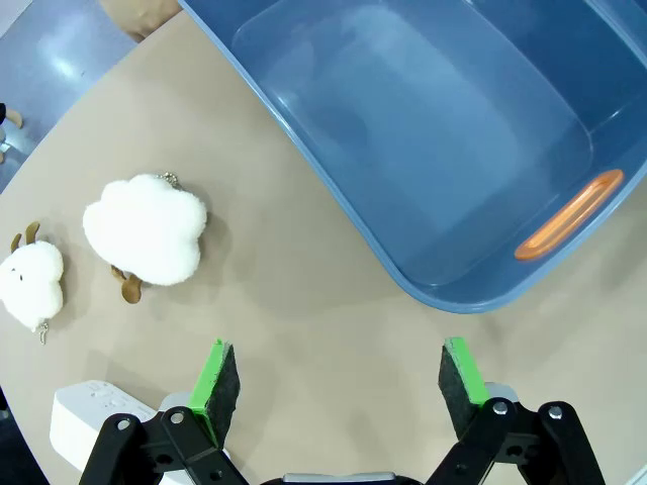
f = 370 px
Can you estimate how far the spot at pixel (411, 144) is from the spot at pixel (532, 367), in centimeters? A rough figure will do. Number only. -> 17
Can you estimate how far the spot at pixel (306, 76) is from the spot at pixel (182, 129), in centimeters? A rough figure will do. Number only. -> 11
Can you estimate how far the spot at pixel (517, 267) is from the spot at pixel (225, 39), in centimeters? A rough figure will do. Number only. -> 26
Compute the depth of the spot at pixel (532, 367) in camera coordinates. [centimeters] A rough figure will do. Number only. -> 21
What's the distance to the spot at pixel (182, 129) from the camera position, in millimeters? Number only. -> 270
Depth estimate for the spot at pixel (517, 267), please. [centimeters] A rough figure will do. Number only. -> 15
